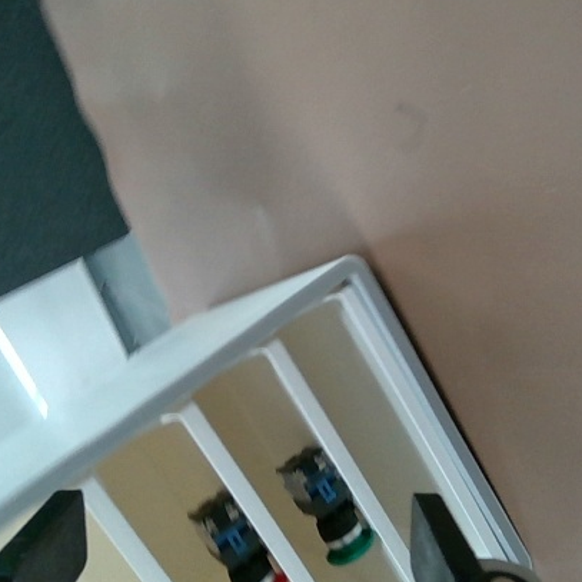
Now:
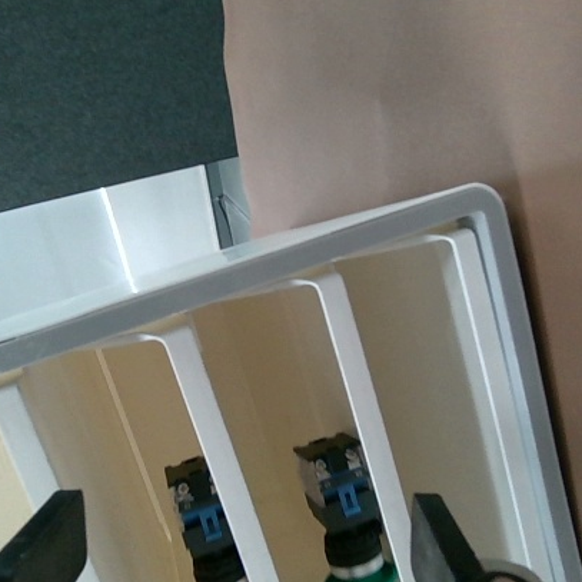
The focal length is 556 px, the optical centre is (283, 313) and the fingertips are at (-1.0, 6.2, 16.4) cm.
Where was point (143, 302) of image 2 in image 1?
[165, 392]
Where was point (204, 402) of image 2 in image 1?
[218, 452]
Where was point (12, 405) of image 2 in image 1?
[94, 490]
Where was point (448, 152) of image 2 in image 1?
[315, 232]
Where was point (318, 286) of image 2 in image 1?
[268, 351]
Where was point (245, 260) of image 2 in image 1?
[219, 349]
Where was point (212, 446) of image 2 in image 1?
[231, 479]
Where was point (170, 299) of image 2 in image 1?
[180, 386]
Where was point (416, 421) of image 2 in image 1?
[355, 424]
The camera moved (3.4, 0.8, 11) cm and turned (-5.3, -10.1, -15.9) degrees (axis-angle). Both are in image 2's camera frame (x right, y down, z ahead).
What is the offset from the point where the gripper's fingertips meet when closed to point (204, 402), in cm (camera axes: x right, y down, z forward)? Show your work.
Match in image 1: (218, 452)
Lens distortion: small
With the camera's turn undone = (218, 452) rotated by (5.3, 10.1, 15.9) degrees = (288, 389)
Shift in x = 288 − 204 = 84 px
Pixels from centre = 288 − 283 = 5 px
Depth = (focal length × move right − pixels from centre × move ahead) / shift = (556 × 3.4 − 5 × 11) / 84 = (1890.4 − 55) / 84 = 1835.4 / 84 = 21.9 cm
Right of the camera = (x − centre x) × depth / focal length = (204 − 283) × 21.9 / 556 = -3.1 cm
Down from the camera = (y − centre y) × depth / focal length = (402 − 313) × 21.9 / 556 = 3.5 cm
From the fingertips = (right, down, depth) − fingertips = (-3.1, 3.5, 21.9) − (-1.0, 6.2, 16.4) = (-2.1, -2.7, 5.5) cm
If I closed now, would that point be between the fingertips? no
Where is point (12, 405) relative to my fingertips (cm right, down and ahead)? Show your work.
Match in image 1: (94, 490)
Lens distortion: small
With the camera's turn undone = (94, 490) rotated by (5.3, 10.1, 15.9) degrees = (169, 387)
Shift in x = 169 − 12 = 157 px
Pixels from centre = 169 − 283 = -114 px
Depth = (focal length × move right − pixels from centre × move ahead) / shift = (556 × 3.4 − (-114) × 11) / 157 = (1890.4 − (-1254)) / 157 = 3144.4 / 157 = 20.0 cm
Right of the camera = (x − centre x) × depth / focal length = (12 − 283) × 20.0 / 556 = -9.7 cm
Down from the camera = (y − centre y) × depth / focal length = (405 − 313) × 20.0 / 556 = 3.3 cm
From the fingertips = (right, down, depth) − fingertips = (-9.7, 3.3, 20.0) − (-1.0, 6.2, 16.4) = (-8.7, -2.9, 3.6) cm
If I closed now, would that point be between the fingertips? no
